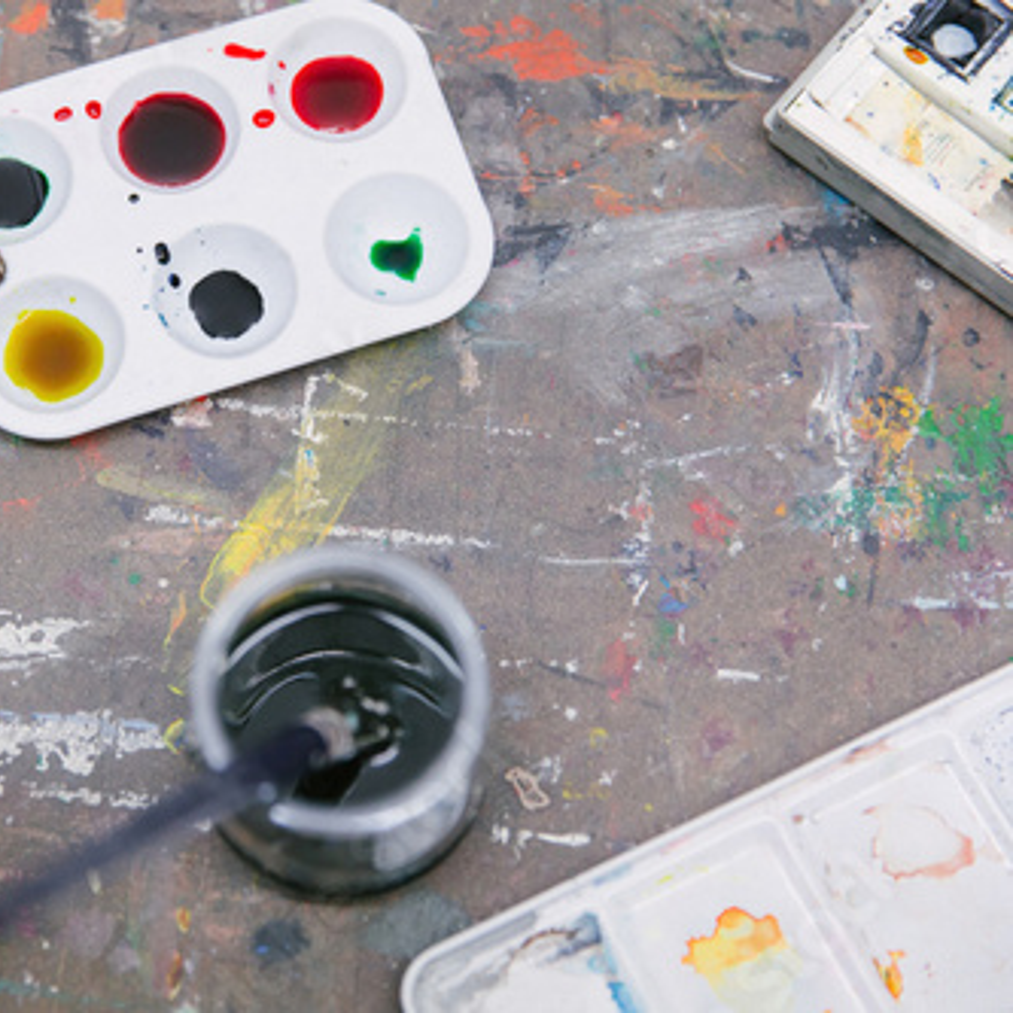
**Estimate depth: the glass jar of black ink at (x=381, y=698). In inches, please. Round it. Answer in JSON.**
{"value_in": 14}

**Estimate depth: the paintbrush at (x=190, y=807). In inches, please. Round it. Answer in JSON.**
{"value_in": 14}

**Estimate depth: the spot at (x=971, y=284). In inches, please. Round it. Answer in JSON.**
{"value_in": 15}

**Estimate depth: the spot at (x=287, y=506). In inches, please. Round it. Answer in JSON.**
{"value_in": 15}

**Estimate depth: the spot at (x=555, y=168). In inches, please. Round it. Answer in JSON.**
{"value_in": 16}

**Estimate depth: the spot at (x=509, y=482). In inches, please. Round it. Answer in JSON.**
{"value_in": 15}

